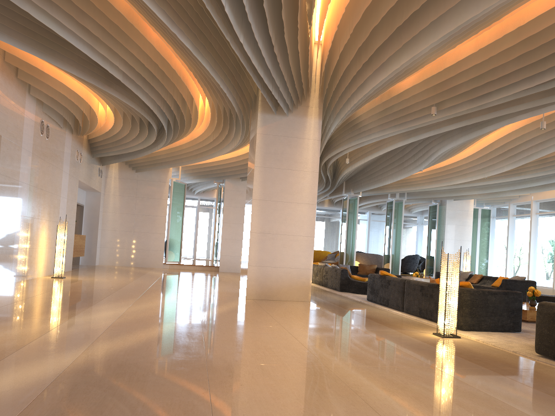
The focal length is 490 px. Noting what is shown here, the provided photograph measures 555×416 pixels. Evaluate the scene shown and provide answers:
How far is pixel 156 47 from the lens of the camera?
7.74 metres

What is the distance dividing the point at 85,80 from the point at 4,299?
3.78m

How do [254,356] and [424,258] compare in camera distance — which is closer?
[254,356]

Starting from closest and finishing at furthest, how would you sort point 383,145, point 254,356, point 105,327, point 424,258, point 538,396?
1. point 538,396
2. point 254,356
3. point 105,327
4. point 383,145
5. point 424,258

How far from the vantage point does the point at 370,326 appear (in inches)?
256

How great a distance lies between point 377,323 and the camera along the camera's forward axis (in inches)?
268

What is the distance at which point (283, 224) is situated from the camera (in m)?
9.31

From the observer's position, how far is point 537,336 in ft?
16.3

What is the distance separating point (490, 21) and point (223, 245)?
45.9ft

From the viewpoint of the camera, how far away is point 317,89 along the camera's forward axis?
9621 millimetres

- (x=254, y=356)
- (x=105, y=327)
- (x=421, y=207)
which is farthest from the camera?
(x=421, y=207)

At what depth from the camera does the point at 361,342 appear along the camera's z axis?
525 cm

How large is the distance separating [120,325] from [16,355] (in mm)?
1641

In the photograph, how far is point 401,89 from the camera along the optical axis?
29.0 ft

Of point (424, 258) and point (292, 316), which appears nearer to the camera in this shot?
point (292, 316)

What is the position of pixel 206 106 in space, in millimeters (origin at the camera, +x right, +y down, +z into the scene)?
(-1847, -2640, 12981)

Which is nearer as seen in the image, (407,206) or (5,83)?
(5,83)

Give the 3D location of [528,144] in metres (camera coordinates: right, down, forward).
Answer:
(5.75, -1.45, 11.14)

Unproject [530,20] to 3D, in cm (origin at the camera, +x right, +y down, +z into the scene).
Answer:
(306, -227, 596)

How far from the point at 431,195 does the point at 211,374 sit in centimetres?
1768

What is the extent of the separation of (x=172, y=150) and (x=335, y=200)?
10.5 m

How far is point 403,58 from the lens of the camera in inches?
256

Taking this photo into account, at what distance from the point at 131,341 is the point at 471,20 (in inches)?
193
